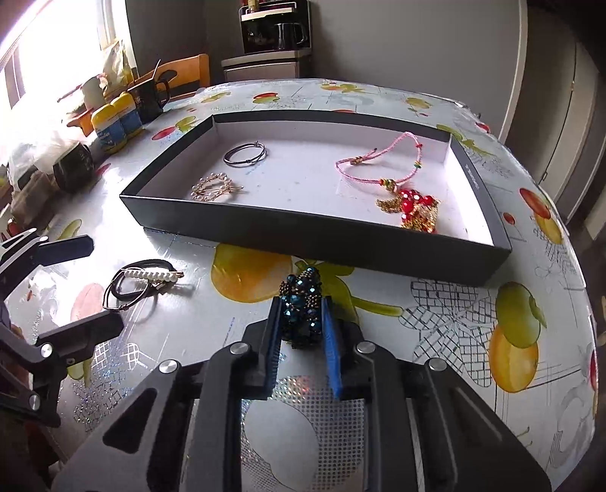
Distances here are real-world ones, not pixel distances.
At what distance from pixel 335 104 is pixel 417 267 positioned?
35.4 centimetres

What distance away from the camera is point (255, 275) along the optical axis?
0.149 metres

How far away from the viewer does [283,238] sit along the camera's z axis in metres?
0.143

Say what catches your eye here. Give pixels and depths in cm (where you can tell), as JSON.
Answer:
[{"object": "pearl hair clip", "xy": [153, 274], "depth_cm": 14.2}, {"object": "black tray", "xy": [303, 233], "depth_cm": 13.3}, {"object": "coffee maker", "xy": [276, 32]}, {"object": "glossy fruit-print cloth", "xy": [473, 322], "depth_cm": 11.4}, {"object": "pearl brooch", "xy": [212, 187], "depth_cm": 20.9}, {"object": "blue beaded bracelet", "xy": [300, 302]}]

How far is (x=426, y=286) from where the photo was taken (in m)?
0.134

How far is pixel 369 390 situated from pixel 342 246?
0.278 ft

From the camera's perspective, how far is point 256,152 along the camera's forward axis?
246 mm

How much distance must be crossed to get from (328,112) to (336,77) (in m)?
1.245

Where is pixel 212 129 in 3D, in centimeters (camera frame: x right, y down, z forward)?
(-11.5, -15.6, 26.2)

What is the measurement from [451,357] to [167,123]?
1.926 feet

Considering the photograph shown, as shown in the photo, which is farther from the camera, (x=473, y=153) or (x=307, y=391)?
(x=473, y=153)

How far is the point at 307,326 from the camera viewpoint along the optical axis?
11.1cm

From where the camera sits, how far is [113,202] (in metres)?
0.227

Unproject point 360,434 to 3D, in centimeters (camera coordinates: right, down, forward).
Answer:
(3.0, 9.3, 8.5)

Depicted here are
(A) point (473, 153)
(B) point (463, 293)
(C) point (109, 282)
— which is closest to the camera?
(B) point (463, 293)

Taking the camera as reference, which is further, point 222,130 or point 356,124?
point 222,130

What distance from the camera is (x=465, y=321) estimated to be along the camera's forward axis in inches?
4.54

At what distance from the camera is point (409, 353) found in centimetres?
10.9
